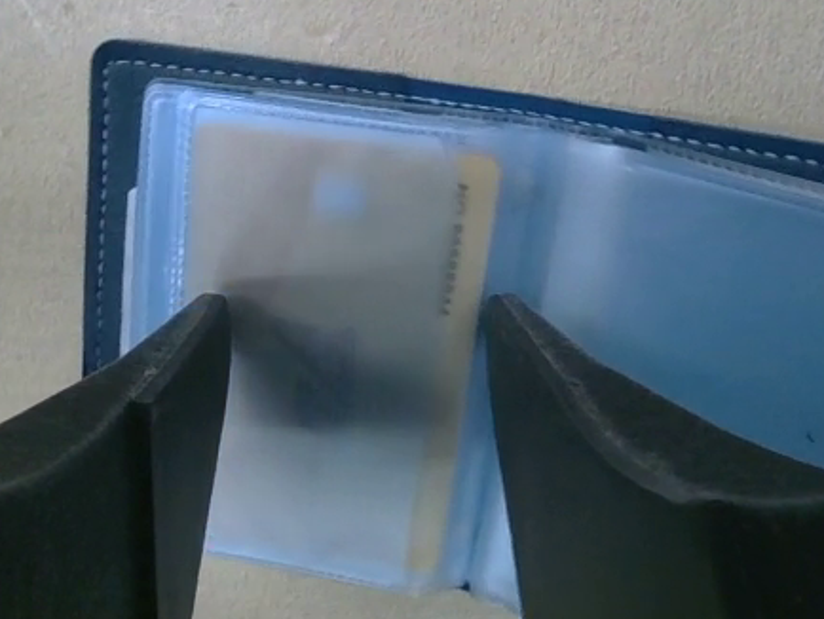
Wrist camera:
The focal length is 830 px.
What is the projected distance from the fingertips to the sleeved card seen at (344, 225) along the approach direction?
Answer:
roughly 12mm
